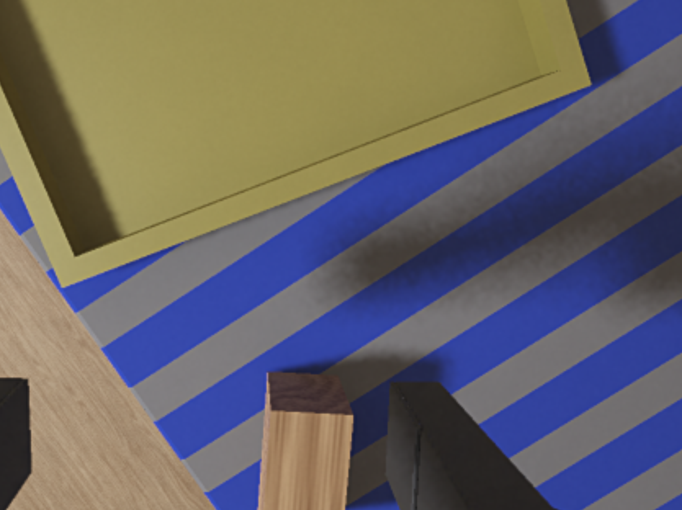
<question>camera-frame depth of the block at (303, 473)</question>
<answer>18.3 cm</answer>
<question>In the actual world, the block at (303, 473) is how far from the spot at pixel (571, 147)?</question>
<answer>12.7 cm</answer>
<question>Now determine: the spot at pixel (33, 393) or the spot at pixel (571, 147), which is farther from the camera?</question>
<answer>The spot at pixel (33, 393)</answer>
